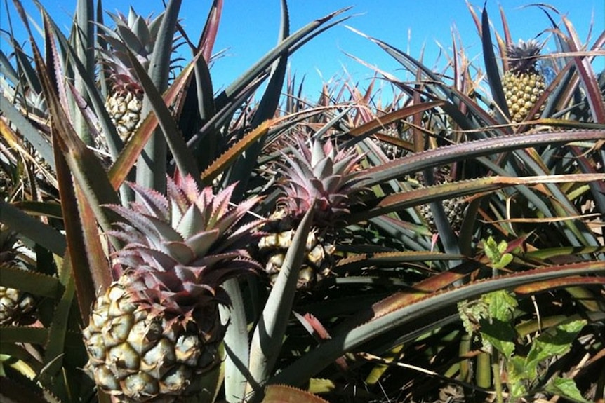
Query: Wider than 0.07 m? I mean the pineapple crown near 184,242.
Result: yes
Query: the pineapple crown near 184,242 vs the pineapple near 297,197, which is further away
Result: the pineapple
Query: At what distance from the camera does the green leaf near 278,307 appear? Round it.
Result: around 85 cm
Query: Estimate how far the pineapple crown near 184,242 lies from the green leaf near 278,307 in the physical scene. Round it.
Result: around 17 cm
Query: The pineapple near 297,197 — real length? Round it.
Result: around 20 cm
